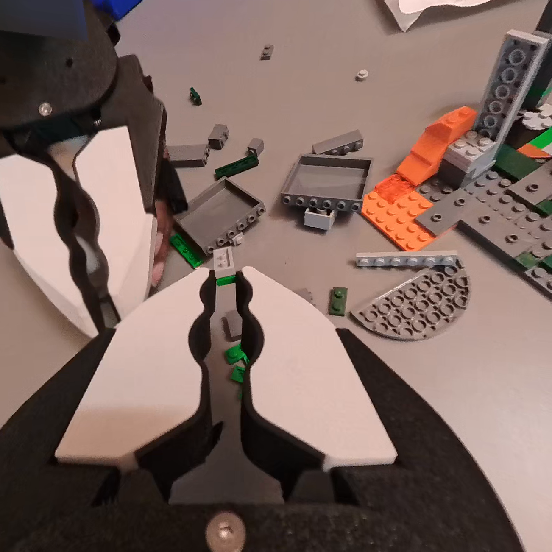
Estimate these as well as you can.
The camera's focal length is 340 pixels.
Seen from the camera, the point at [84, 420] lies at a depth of 0.063 m.
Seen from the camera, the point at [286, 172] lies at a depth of 0.250 m.
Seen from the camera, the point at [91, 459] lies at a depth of 0.057 m.
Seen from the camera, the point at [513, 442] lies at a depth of 0.160 m.
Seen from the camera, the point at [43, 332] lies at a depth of 0.208 m.
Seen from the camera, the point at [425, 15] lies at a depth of 0.311 m.
